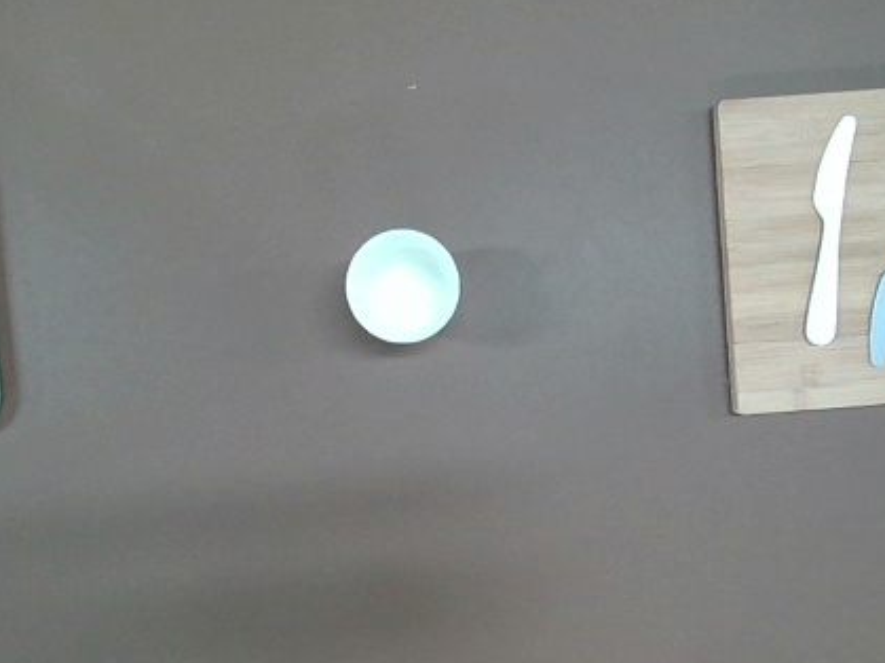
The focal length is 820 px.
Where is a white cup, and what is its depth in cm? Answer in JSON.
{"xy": [404, 286], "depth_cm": 56.9}
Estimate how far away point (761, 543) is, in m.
0.639
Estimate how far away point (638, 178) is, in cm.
62.5
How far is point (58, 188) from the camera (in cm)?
62.0
